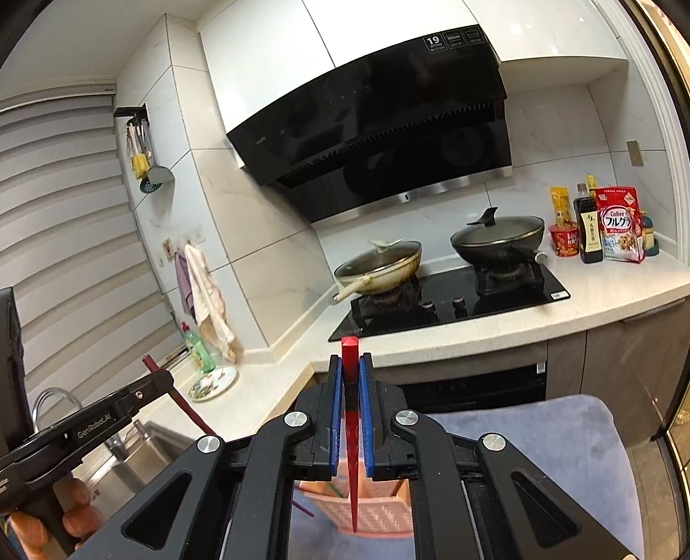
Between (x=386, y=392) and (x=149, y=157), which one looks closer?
(x=386, y=392)

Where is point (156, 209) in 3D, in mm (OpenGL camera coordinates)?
(-721, 277, -876)

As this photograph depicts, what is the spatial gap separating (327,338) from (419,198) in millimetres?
677

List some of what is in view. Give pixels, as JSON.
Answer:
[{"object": "red chopstick", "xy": [351, 439]}]

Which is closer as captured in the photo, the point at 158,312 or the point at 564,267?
the point at 564,267

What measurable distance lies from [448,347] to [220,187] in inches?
32.99

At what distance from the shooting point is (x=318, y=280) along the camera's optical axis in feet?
4.147

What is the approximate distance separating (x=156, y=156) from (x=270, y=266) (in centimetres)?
62.0

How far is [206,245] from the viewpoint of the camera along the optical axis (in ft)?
2.729

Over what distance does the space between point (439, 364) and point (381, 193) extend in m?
0.699

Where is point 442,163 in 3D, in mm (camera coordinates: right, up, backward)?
(355, 433, -931)

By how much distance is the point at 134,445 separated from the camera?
61.1cm

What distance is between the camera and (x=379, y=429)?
71mm

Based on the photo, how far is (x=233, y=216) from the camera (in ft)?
2.851

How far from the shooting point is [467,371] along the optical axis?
0.665 m

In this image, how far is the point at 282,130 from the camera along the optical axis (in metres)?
0.815

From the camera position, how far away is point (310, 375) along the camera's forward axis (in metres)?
0.808

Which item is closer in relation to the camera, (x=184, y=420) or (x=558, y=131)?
(x=184, y=420)
